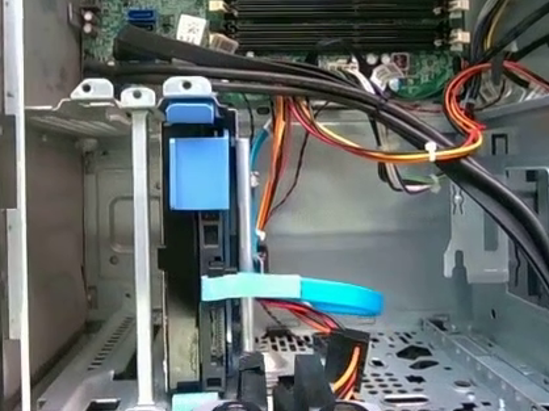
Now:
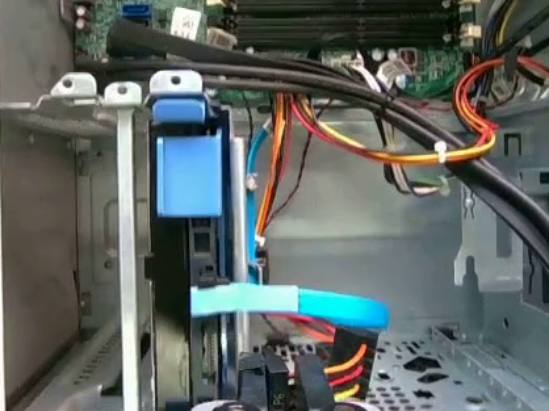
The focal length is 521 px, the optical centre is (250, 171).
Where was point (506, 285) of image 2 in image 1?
[493, 277]
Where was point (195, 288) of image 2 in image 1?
[205, 276]
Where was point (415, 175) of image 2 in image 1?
[407, 173]
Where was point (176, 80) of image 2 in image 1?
[187, 85]
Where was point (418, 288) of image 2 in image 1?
[410, 281]
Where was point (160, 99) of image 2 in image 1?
[173, 102]
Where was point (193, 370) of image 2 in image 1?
[203, 353]
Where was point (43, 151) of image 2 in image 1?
[54, 150]
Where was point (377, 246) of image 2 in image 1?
[371, 241]
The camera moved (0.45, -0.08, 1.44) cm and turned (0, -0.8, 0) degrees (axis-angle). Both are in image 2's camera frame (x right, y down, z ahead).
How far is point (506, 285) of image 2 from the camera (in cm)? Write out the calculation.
In image 1: (493, 277)
Lens distortion: small
Corrected for the turn = (493, 277) rotated by (0, 0.8, 0) degrees = (502, 278)
Parallax in y = 278 - 285 = -7 px, too small to triangulate
Depth by eye ≈ 27.3 cm
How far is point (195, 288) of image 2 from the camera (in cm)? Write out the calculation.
In image 1: (205, 276)
Lens distortion: small
Corrected for the turn = (205, 276) rotated by (0, 0.8, 0) degrees = (212, 276)
Parallax in x = 212 - 195 = 17 px
Pixels from centre = 212 - 250 = -38 px
Depth = (focal length · move right - pixels from centre · move ahead) / parallax = (521 · 0.45 - (-38) · 1.44) / 17 = (234.45 - (-54.72)) / 17 = 289.17 / 17 = 17.0 cm
